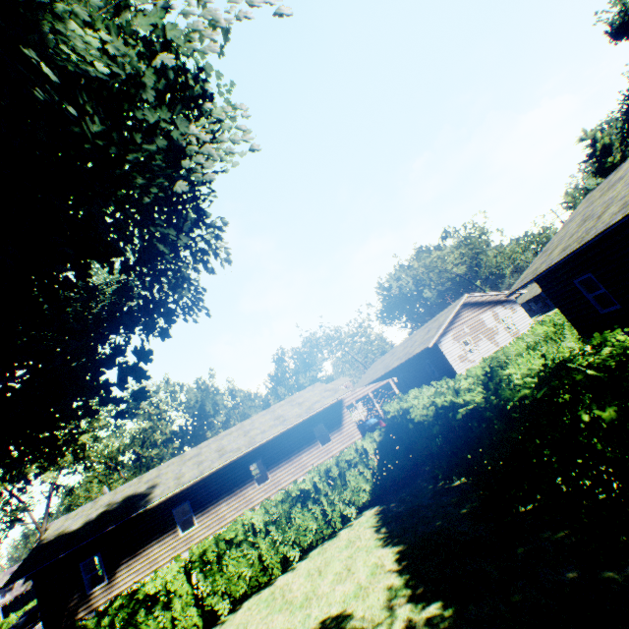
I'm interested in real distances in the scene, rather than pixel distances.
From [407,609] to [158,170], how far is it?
34.6 ft

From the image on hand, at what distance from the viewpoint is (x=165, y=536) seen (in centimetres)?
1872

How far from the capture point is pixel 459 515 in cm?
830

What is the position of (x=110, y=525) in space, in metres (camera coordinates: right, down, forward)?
(-11.32, 11.70, 17.45)

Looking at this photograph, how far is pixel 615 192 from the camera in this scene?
11.0 m

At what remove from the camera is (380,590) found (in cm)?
714

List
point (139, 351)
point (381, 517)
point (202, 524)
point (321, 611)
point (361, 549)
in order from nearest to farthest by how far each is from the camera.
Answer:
point (321, 611), point (361, 549), point (381, 517), point (139, 351), point (202, 524)

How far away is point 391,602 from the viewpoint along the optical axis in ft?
21.5

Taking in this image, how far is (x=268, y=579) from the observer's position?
1121 centimetres

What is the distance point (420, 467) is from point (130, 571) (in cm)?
1740

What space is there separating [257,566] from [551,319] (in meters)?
19.1

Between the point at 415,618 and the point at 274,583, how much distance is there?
6.75 meters

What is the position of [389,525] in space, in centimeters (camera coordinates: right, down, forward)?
(239, 671, 1001)

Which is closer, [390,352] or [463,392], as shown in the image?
[463,392]

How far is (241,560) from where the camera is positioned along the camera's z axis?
1074 cm

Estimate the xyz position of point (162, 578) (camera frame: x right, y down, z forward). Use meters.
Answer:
(-4.88, 8.49, 10.12)

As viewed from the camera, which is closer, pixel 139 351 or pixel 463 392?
pixel 463 392

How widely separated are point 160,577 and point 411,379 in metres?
24.8

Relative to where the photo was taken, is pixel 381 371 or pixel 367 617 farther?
pixel 381 371

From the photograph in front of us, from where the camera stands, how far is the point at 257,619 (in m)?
8.92

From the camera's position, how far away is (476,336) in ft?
86.7

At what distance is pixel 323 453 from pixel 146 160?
20492 millimetres

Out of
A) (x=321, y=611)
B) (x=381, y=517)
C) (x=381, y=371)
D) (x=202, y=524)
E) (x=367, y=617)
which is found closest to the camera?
(x=367, y=617)
